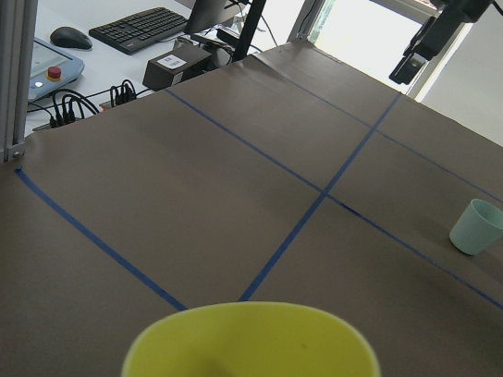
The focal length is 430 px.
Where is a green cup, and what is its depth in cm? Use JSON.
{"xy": [483, 224], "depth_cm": 79.2}
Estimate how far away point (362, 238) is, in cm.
76.5
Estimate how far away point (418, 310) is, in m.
0.664
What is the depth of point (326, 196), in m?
0.834
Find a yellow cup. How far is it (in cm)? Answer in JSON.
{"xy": [252, 339], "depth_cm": 16.1}
